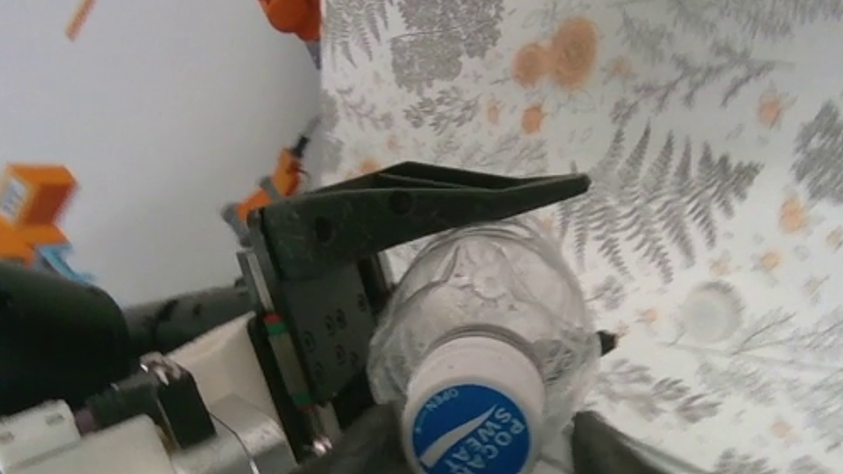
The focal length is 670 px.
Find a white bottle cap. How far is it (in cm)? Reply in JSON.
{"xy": [475, 411], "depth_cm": 13.3}
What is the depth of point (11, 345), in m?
0.187
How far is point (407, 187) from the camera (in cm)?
23.5
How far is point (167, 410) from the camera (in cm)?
14.5
